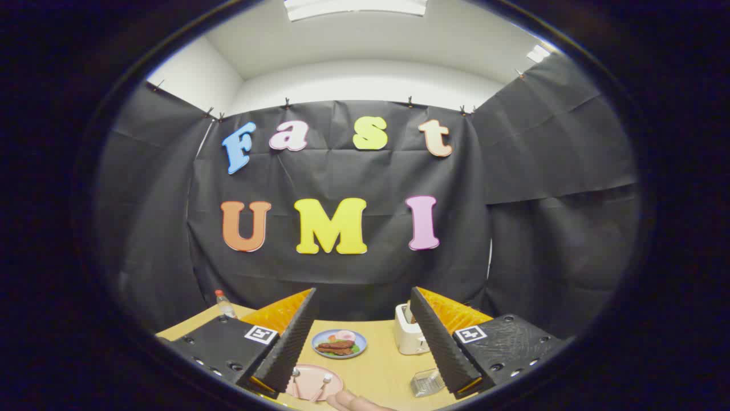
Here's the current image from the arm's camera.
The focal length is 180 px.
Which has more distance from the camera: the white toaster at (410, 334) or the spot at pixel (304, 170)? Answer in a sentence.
I'd go with the spot at pixel (304, 170).

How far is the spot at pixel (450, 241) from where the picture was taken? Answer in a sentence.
I'd estimate 89.5 centimetres.

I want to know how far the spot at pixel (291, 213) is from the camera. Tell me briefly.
84.0 centimetres.

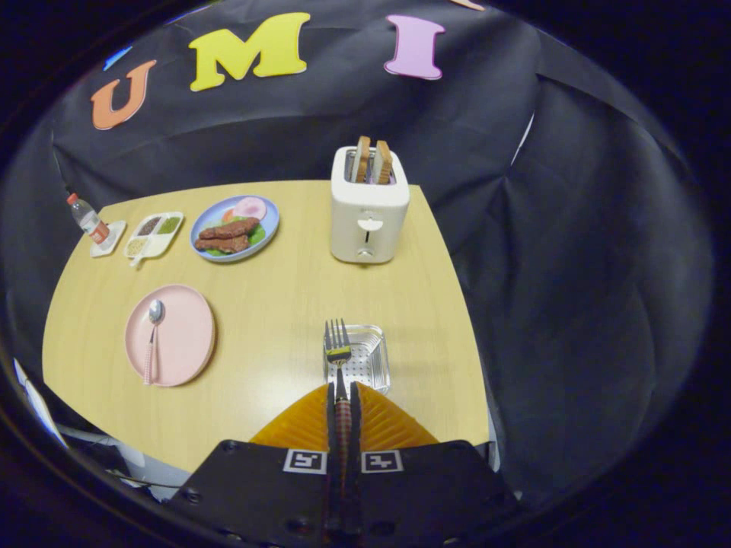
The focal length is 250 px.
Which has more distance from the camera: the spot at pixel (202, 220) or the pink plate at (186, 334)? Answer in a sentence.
I'd go with the spot at pixel (202, 220).

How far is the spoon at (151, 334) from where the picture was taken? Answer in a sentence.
I'd estimate 30.1 centimetres.

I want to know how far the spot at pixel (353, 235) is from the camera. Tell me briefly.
40.7 centimetres.

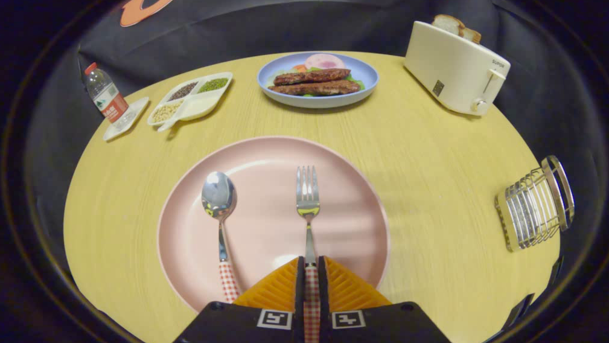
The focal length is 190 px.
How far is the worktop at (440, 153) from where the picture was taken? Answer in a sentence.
I'd estimate 21.3 centimetres.

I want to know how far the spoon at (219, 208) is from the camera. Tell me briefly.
16.2 centimetres.

